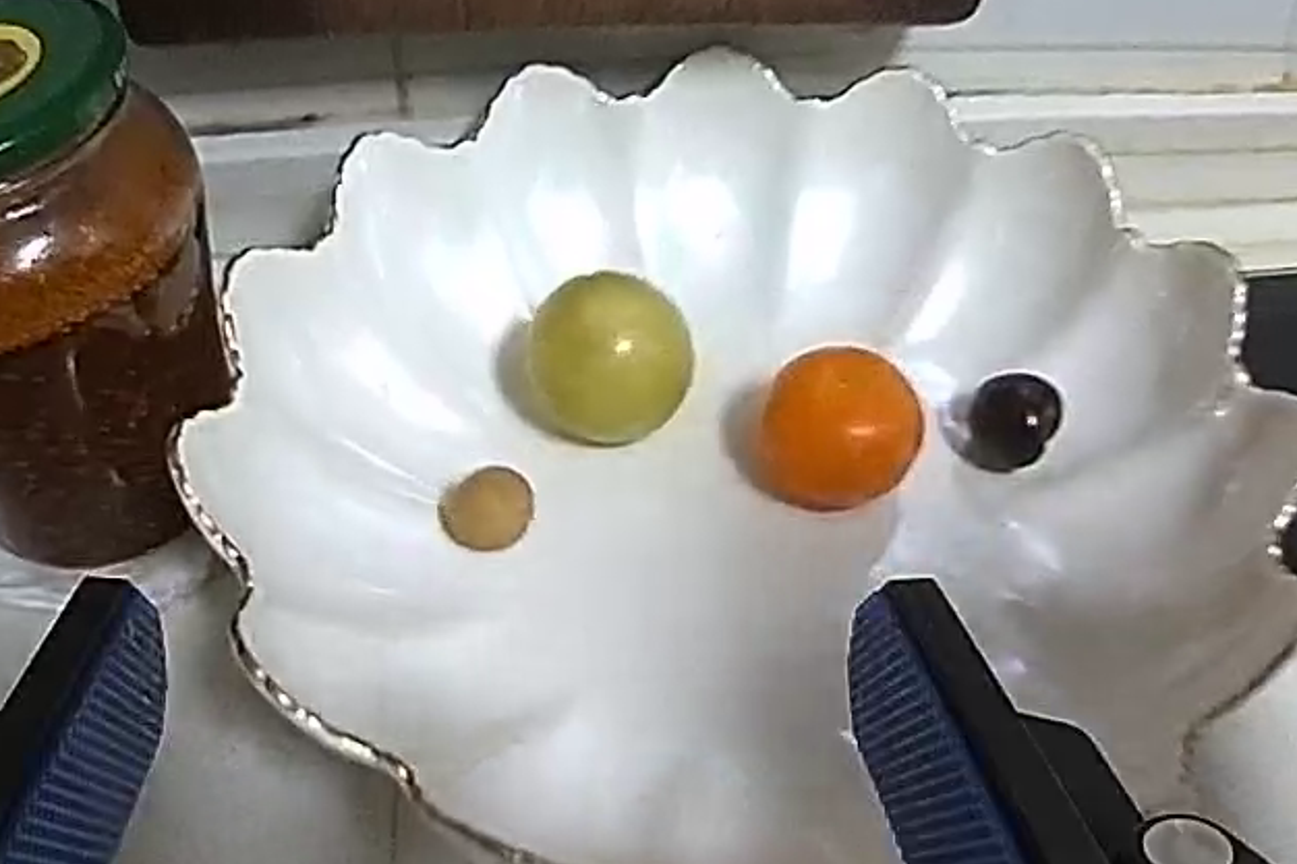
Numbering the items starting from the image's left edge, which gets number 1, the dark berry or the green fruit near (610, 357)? The green fruit.
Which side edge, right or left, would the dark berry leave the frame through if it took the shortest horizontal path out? Right.
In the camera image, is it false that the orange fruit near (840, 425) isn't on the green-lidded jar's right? Yes.
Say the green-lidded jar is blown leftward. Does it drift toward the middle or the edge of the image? The edge.
